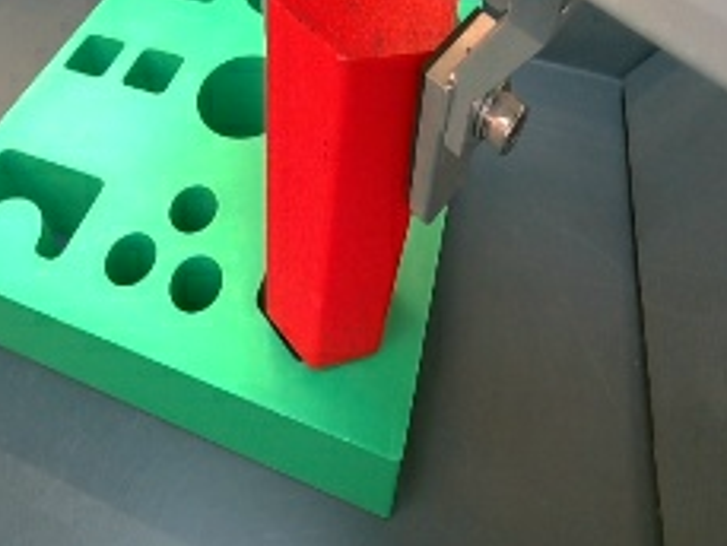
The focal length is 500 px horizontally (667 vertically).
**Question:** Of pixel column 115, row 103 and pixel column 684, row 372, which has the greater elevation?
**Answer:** Pixel column 115, row 103 is higher.

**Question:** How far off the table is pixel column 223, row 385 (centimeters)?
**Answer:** Its height is 4.9 centimetres.

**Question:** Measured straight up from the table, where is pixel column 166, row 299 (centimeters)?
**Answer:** Its height is 4.9 centimetres.

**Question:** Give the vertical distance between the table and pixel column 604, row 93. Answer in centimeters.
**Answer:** It's 0.0 centimetres up.

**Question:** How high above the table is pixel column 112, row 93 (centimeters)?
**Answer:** It's 4.9 centimetres up.

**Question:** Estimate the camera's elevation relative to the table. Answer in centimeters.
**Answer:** The camera is at 21.8 centimetres.

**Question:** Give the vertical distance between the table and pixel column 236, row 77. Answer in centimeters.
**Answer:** Its height is 4.0 centimetres.

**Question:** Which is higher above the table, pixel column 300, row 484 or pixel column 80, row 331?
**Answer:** It's pixel column 80, row 331.

